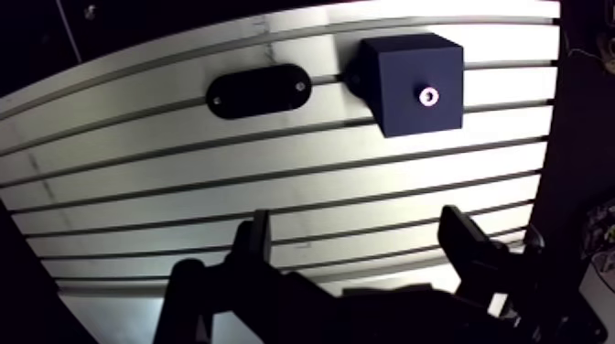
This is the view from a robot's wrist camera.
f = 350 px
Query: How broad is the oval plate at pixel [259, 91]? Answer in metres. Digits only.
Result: 0.045
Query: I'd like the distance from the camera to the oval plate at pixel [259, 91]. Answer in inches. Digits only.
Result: 12.9
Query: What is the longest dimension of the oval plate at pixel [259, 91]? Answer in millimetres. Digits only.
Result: 105
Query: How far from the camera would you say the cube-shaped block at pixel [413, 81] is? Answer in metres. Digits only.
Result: 0.264
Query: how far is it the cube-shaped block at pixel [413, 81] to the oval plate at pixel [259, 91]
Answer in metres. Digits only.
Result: 0.144
